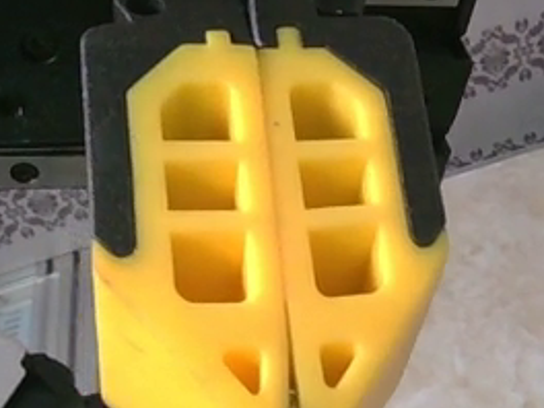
- For this image, determine the depth of the spot at (151, 374). I need it in cm.
- ~11.1 cm
- Could you tell me how far apart the spot at (361, 190) and the spot at (143, 289) really are, in cm?
- ~3.7 cm
- Determine whether the spot at (361, 190) is positioned farther from the camera than the spot at (522, 149).
- No
- what is distance of the spot at (75, 202) to the camera
I need it in cm.
- ~82.6 cm
- The spot at (402, 64) is how far from the spot at (522, 149), in cm?
- ~74.3 cm
- Is the spot at (402, 64) more distant from the camera than 5.4 cm?
- Yes
- farther from camera: the spot at (143, 289) or the spot at (493, 180)?
- The spot at (493, 180)
